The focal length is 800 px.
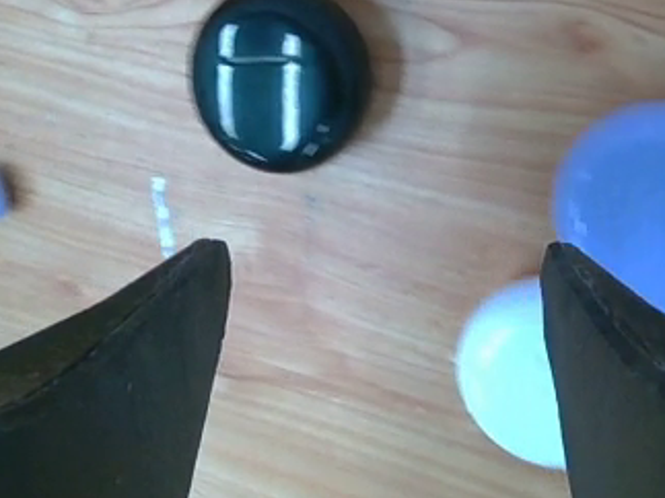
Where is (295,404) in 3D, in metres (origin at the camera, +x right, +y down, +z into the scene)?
(-0.011, 0.047, 0.253)

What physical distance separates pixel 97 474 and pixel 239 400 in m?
0.165

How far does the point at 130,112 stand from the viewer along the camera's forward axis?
9.54 inches

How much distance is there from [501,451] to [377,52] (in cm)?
11.6

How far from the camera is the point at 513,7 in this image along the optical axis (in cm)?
18.6

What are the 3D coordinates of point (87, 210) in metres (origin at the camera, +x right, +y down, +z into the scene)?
(-0.076, -0.013, 0.261)

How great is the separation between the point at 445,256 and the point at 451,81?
4.7cm

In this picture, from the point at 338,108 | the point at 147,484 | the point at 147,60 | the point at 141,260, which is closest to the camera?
the point at 147,484

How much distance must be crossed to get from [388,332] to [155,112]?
3.67 inches

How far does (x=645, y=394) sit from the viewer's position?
8.5cm

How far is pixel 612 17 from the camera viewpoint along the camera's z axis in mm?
177

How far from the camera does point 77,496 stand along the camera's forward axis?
0.092 meters

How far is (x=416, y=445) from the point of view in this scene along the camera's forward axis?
0.786ft

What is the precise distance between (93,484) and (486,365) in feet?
0.410

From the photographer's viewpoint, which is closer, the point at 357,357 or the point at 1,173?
the point at 357,357

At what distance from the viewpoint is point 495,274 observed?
0.211 meters

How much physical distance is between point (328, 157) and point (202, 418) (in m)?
0.083

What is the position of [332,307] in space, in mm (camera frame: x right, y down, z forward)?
(1, 16, 236)

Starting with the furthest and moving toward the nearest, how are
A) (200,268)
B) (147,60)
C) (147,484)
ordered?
(147,60)
(200,268)
(147,484)

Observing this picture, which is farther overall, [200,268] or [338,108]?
[338,108]

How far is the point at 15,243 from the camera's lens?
0.914 feet

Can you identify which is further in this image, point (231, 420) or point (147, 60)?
point (231, 420)

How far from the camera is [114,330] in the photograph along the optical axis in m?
0.105
